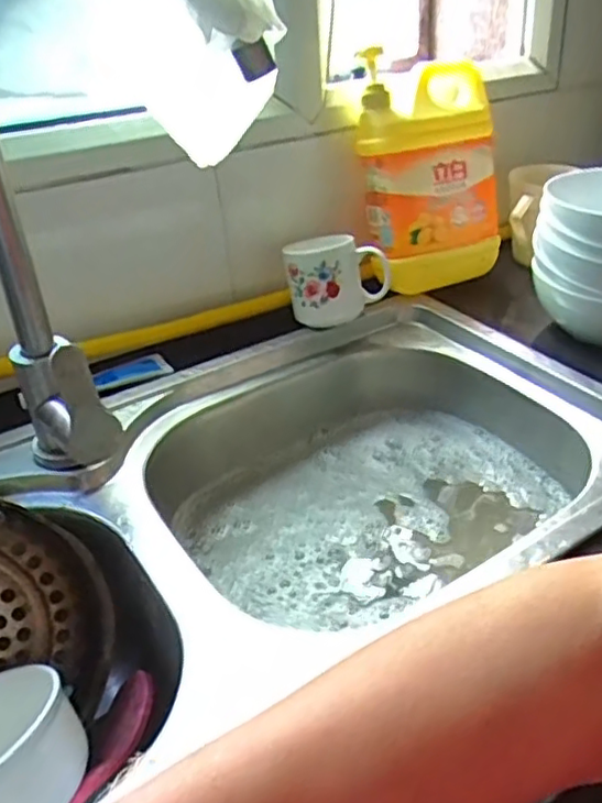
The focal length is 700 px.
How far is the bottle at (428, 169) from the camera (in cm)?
76.2
